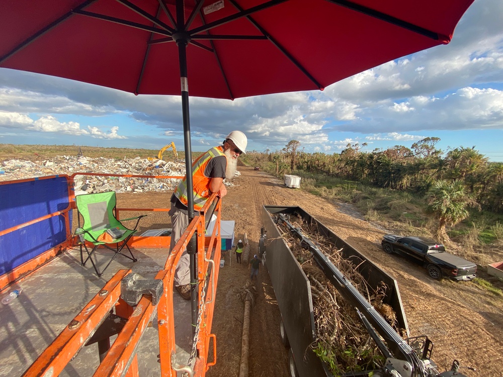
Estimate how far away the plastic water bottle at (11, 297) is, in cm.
248.8
